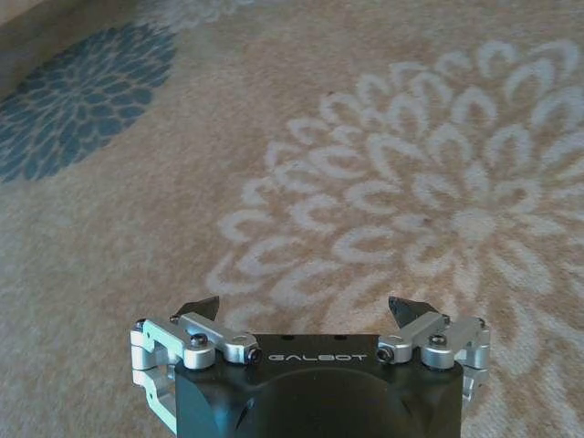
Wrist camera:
Work out whether point column 554, row 148 or point column 161, row 148 is the more distant one. point column 161, row 148
Based on this photo, what's the distance between point column 554, row 148 and point column 96, row 72? 676 millimetres
Is point column 95, row 198 out past 800 millimetres from the camera? nope
Give me the range from the camera to point column 526, row 146. 309 millimetres
What's the depth of point column 335, row 17 in this frame? 491 millimetres
Tell me if point column 571, row 195 is beyond 390 millimetres from the camera. nope
Guess how far point column 96, row 72 is from the lens. 620 millimetres
I need the actual distance from point column 526, row 146 to point column 161, row 148, not the on-screen one. 401 millimetres
